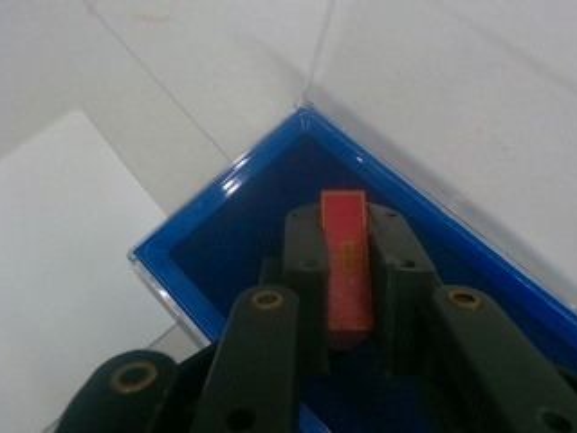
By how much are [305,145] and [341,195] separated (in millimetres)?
51

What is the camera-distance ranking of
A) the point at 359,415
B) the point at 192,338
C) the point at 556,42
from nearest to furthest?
the point at 359,415 → the point at 192,338 → the point at 556,42

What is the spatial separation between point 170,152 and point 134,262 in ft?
0.173

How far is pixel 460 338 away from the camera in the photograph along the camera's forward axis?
59 millimetres

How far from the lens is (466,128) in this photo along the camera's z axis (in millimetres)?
159

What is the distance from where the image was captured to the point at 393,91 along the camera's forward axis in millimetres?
170

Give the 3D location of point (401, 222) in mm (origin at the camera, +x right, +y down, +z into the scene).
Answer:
(27, 1, 93)

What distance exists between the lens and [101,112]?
0.177 m

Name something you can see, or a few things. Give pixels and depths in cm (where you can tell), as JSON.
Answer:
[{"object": "blue-lined clear box", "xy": [222, 193]}, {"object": "small flat tag", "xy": [345, 262], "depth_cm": 9.1}]

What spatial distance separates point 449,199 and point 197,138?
0.106 m

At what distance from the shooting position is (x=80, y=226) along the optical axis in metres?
0.156

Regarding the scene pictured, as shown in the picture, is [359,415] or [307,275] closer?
[307,275]

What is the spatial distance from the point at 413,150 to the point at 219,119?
83mm

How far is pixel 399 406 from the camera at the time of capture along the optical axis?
0.109 m

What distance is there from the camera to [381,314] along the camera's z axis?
0.079m

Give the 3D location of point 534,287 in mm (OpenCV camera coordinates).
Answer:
(75, 22, 116)

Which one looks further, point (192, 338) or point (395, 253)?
point (192, 338)

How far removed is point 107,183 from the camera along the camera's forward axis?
6.39 inches
